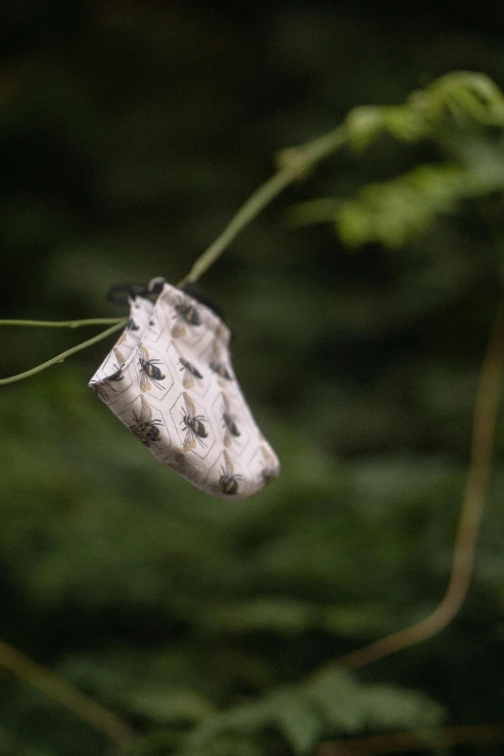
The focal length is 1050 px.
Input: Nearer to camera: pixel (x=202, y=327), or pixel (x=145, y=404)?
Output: Pixel (x=145, y=404)
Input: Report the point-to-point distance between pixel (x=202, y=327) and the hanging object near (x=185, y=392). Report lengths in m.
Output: 0.065 m
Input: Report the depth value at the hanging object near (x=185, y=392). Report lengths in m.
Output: 0.518 m
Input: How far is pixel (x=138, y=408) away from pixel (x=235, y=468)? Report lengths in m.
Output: 0.082 m
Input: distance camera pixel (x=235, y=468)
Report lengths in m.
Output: 0.536 m
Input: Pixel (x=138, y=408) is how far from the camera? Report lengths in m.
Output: 0.474 m
